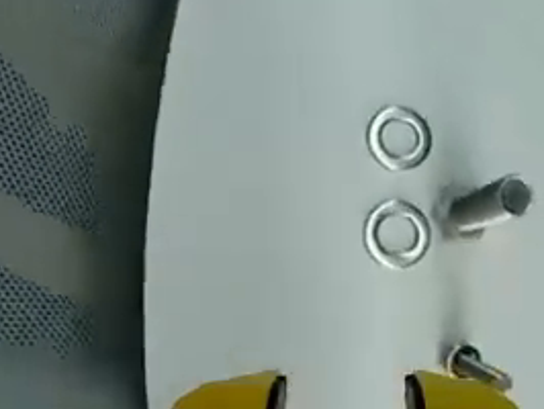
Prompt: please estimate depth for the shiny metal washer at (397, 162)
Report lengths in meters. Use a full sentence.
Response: From the viewpoint of this photo, the shiny metal washer at (397, 162) is 0.242 meters away.

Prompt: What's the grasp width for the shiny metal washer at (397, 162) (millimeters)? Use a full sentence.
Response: The physical width of the shiny metal washer at (397, 162) comes out to 36 millimeters.

